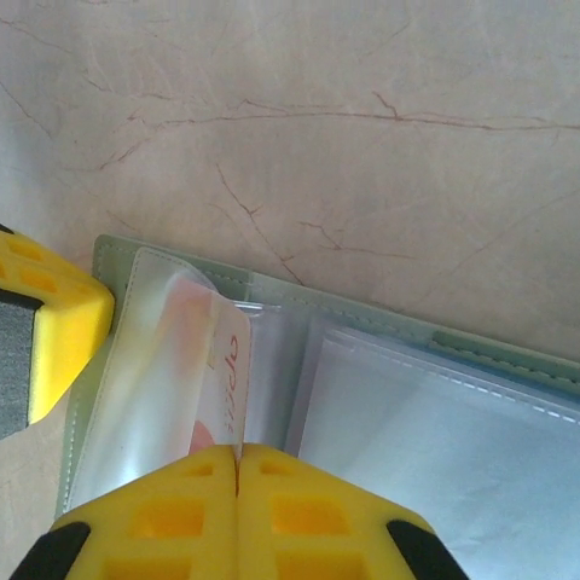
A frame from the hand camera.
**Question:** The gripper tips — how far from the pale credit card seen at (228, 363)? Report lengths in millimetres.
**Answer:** about 23 mm

